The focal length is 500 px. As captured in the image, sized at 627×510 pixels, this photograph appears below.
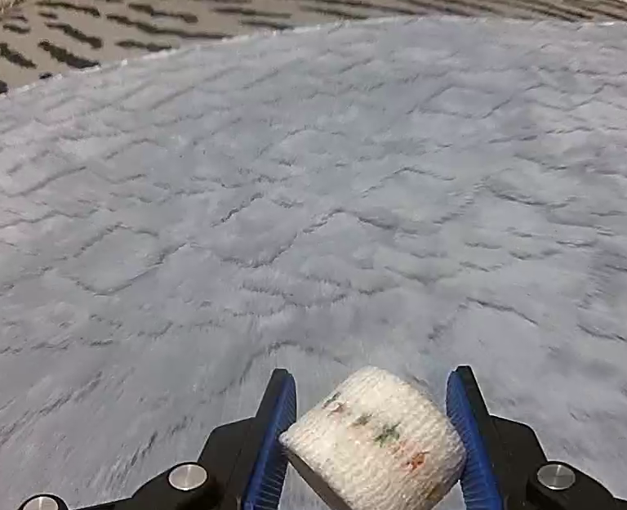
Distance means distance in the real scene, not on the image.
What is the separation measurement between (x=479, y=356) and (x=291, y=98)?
31.5cm

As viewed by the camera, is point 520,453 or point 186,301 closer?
point 520,453

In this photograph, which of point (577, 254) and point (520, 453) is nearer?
point (520, 453)

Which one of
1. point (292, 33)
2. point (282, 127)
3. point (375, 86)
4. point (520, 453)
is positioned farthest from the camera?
point (292, 33)

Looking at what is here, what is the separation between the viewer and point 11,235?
0.338m

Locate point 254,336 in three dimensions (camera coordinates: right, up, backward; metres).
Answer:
(-0.031, -0.042, -0.259)

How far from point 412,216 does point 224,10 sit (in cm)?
65.5

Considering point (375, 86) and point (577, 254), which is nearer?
point (577, 254)

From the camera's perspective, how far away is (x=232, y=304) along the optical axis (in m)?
0.277

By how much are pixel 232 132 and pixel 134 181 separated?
0.311ft

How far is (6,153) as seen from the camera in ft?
1.436

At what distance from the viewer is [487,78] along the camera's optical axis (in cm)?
46.3

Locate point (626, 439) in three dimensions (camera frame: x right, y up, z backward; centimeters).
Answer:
(13.8, -8.4, -18.3)

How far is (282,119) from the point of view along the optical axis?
16.81 inches

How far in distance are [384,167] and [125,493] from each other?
27.1 centimetres

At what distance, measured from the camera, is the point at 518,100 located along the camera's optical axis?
0.430 m

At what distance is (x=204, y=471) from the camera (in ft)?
0.242

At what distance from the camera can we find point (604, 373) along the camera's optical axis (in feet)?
0.694

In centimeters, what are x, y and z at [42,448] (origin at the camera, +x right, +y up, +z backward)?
(-13.8, -9.4, -21.1)

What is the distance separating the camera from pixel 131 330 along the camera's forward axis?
0.267m

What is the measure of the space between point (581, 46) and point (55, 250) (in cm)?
63.9

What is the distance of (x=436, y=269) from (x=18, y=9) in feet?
4.816

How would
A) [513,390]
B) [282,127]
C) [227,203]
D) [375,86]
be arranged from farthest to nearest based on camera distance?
[375,86], [282,127], [227,203], [513,390]
